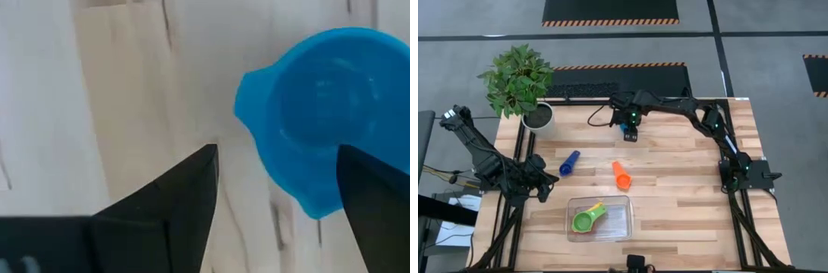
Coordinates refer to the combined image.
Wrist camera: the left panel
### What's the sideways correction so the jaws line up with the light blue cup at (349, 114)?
right: 0.034 m

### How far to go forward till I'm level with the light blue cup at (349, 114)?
0.033 m

